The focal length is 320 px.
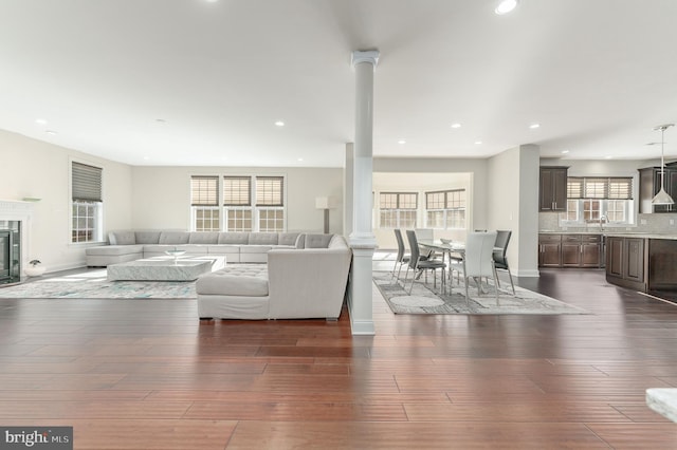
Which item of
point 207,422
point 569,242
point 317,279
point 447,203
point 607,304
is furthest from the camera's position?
point 447,203

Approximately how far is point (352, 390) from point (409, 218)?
9877 mm

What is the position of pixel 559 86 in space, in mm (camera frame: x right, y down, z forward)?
(2556, -1612, 3678)

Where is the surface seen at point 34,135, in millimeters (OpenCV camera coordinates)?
(-5777, -1698, 6027)

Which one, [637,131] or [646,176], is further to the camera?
[646,176]

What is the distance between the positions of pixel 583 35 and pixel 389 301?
11.2 feet

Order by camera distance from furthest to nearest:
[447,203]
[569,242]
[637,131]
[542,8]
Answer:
[447,203]
[569,242]
[637,131]
[542,8]

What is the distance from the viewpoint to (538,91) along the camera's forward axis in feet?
12.6

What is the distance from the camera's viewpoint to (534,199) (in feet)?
21.5

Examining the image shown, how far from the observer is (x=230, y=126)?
5441 mm

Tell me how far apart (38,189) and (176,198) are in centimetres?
317

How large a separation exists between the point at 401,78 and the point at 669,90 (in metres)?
3.29

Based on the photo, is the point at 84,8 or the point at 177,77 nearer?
the point at 84,8

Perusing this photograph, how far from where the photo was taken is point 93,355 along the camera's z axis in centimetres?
255

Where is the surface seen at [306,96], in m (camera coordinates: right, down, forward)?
(-0.42, -1.67, 4.12)

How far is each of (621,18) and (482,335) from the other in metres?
2.87

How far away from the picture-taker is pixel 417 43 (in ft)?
9.38

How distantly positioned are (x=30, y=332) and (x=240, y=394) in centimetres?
256

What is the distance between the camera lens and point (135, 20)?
2.55 metres

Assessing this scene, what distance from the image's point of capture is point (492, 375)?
89.7 inches

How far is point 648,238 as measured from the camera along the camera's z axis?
4.88 meters

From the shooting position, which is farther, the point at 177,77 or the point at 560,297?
the point at 560,297

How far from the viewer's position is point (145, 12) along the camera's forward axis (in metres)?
2.45
